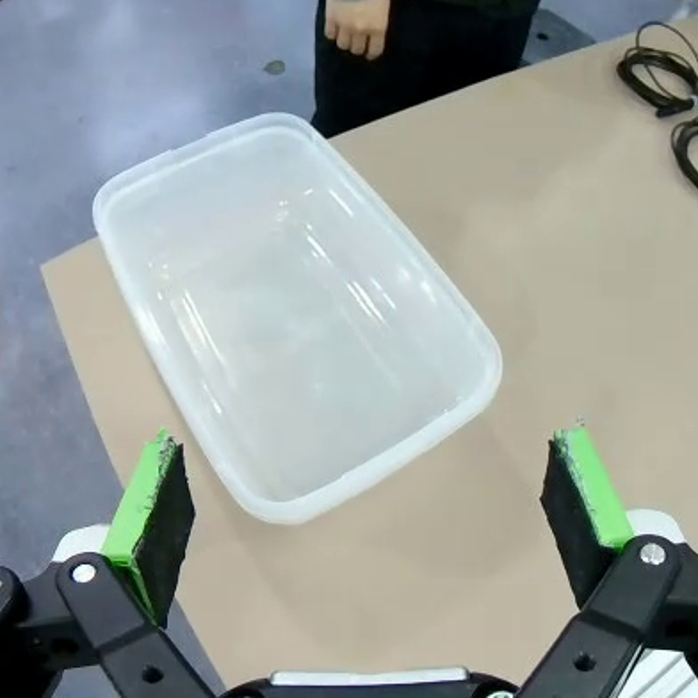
Input: Teleop here, how wide is the translucent white container so I can set the jaws?
Output: 0.21 metres.
